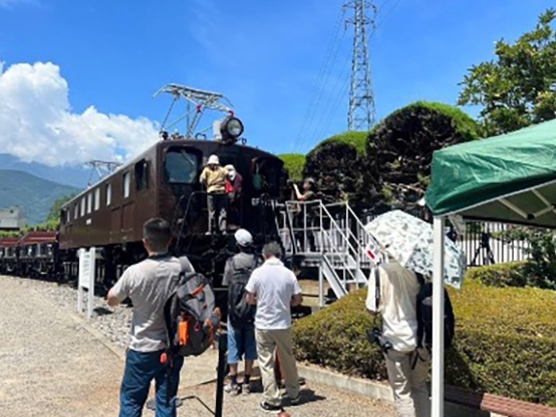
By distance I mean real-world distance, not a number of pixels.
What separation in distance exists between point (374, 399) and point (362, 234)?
7.30 m

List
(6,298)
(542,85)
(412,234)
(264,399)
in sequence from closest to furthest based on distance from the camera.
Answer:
(412,234)
(264,399)
(542,85)
(6,298)

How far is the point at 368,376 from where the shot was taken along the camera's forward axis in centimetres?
610

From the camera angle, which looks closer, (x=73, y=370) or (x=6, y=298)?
(x=73, y=370)

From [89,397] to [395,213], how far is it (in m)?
3.84

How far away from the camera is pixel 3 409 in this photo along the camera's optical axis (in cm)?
557

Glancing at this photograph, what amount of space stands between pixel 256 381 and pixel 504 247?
10690mm

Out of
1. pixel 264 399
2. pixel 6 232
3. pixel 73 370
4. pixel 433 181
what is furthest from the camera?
pixel 6 232

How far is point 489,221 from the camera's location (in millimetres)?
4490

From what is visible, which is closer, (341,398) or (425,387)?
(425,387)

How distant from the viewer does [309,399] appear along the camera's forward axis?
19.1 ft

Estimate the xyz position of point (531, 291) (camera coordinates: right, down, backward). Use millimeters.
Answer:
(3034, 991, -6660)

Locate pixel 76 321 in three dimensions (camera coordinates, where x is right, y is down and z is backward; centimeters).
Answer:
(-407, 228, -1129)

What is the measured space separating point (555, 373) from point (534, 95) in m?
9.72

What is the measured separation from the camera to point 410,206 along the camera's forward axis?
537 inches

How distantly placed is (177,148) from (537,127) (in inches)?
322

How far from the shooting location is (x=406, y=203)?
13.7 meters

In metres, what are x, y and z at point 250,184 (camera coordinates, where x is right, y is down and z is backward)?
(-0.59, -0.50, -11.87)

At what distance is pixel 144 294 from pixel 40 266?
77.1 feet

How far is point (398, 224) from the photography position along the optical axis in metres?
4.40

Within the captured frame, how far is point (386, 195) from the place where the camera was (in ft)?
51.0

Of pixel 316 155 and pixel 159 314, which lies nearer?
pixel 159 314

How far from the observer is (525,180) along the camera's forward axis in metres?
3.03
